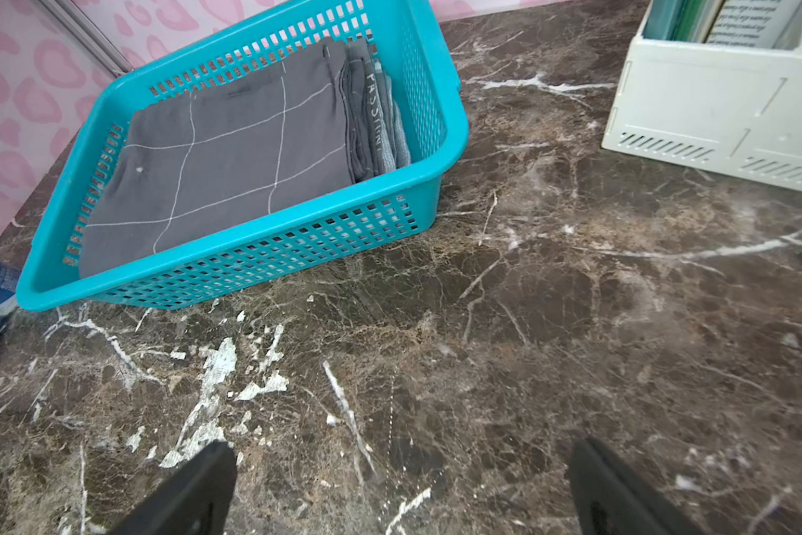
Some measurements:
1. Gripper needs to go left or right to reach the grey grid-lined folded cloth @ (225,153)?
In this image, the grey grid-lined folded cloth @ (225,153) sits on the gripper's left.
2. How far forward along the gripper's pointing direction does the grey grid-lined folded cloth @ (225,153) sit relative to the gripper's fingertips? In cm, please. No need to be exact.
The axial distance from the jaws to the grey grid-lined folded cloth @ (225,153) is 26 cm.
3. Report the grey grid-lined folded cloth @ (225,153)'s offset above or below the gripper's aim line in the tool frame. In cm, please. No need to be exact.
In the wrist view, the vertical jog that puts the tool tip in line with the grey grid-lined folded cloth @ (225,153) is 3 cm up.
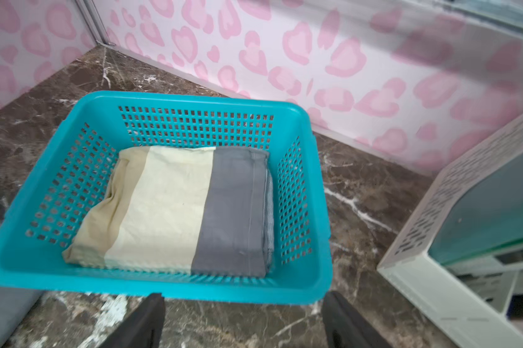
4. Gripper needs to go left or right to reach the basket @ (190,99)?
In this image, the basket @ (190,99) sits on the gripper's left.
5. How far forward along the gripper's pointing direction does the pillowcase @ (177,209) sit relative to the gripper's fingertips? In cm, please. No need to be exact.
The axial distance from the jaws to the pillowcase @ (177,209) is 22 cm.
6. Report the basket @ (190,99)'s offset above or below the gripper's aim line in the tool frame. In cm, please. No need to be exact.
In the wrist view, the vertical jog that puts the tool tip in line with the basket @ (190,99) is 6 cm up.
